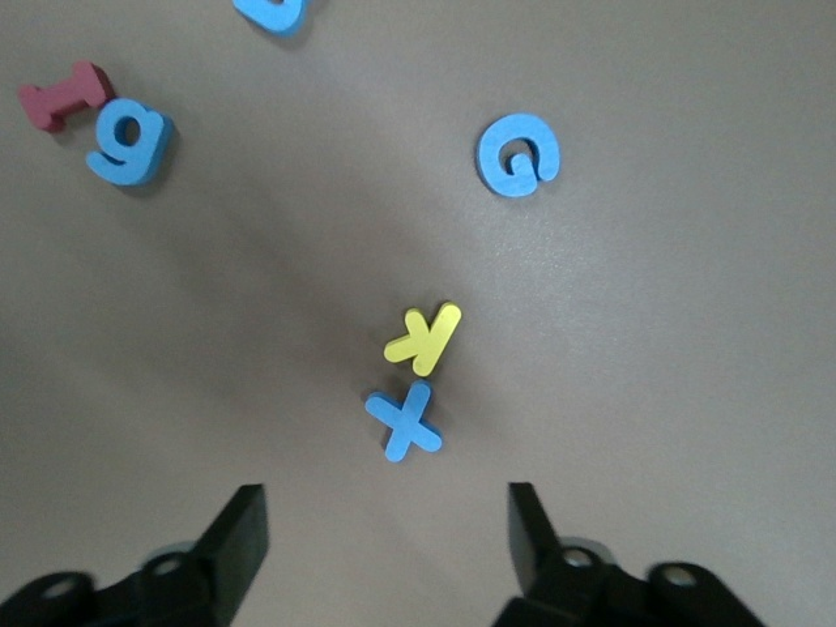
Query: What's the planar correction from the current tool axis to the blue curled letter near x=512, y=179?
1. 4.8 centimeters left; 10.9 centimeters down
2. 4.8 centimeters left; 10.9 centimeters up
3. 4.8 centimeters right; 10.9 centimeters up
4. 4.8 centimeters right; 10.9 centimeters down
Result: 3. 4.8 centimeters right; 10.9 centimeters up
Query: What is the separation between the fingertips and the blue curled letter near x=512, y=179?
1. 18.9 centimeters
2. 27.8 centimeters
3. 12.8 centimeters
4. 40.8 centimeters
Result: 3. 12.8 centimeters
